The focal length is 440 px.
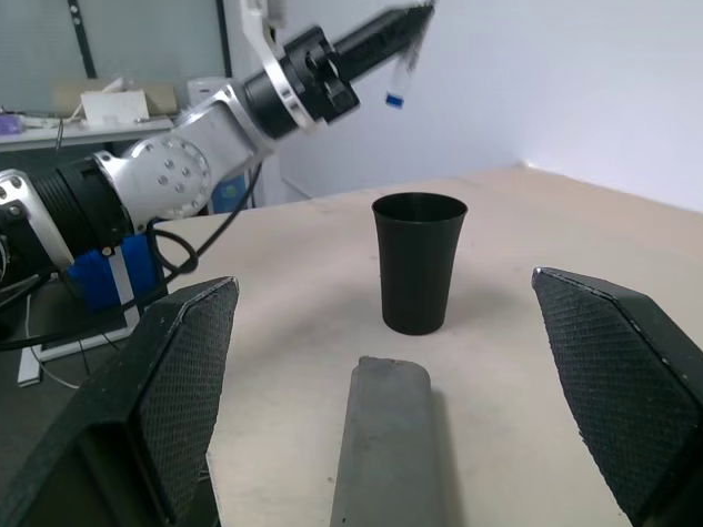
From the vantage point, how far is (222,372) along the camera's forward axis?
0.092 meters

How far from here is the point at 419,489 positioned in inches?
8.90

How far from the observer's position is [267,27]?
28.0 cm

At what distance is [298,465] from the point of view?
28.0 cm

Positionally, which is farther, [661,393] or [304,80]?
[304,80]

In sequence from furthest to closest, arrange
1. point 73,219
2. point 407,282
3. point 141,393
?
point 407,282 > point 73,219 > point 141,393

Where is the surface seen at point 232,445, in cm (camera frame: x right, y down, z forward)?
(-8.1, 12.5, 29.7)

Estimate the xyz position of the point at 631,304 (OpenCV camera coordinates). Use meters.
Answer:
(0.048, 0.007, 0.075)

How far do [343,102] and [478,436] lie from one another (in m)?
0.246

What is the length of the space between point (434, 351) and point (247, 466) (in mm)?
181

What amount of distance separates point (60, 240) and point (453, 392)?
0.290m

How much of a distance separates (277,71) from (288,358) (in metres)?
0.228

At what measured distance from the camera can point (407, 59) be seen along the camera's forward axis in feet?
1.059

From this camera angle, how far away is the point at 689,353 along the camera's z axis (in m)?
0.065

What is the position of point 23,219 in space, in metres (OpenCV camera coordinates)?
(-0.192, -0.026, 0.251)

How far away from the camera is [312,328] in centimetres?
41.7

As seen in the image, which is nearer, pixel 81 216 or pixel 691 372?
pixel 691 372

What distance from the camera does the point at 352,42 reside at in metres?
0.297

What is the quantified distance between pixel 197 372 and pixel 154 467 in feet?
0.060

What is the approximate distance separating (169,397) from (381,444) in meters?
0.210

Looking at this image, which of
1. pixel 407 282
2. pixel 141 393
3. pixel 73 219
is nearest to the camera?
pixel 141 393

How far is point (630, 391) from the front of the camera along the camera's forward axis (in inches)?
2.73

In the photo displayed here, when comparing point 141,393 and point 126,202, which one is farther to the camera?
point 126,202
